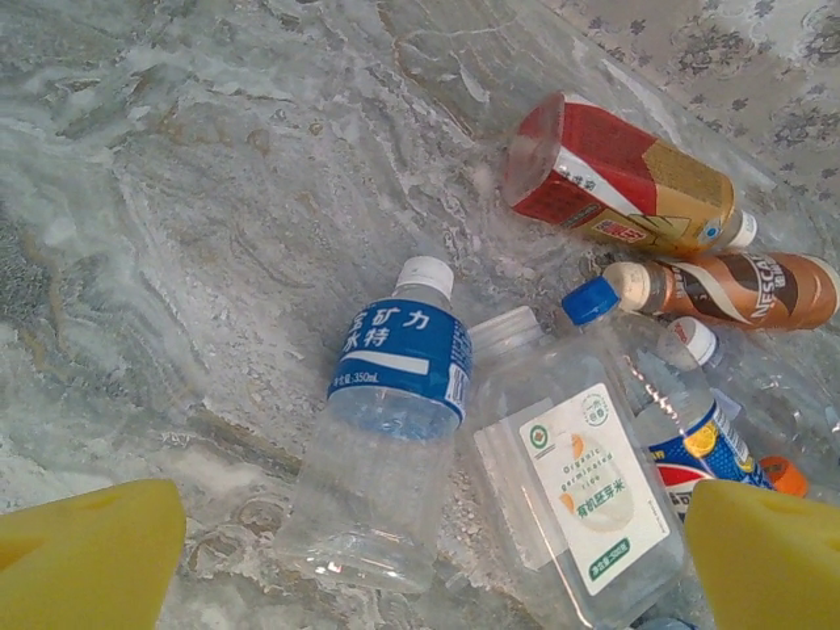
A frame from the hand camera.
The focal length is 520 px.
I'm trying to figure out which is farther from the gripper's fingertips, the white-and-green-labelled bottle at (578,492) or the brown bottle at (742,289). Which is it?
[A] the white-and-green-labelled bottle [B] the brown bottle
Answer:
B
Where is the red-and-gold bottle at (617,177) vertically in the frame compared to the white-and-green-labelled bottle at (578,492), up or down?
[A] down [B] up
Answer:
B
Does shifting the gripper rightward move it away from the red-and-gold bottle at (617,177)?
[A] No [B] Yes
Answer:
A
